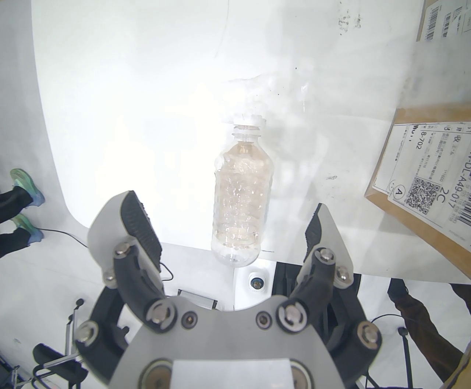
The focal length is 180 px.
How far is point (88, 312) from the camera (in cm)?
149.2
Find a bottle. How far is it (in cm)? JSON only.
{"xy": [244, 169], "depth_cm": 18.1}
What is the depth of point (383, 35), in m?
0.16
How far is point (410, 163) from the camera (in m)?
0.17
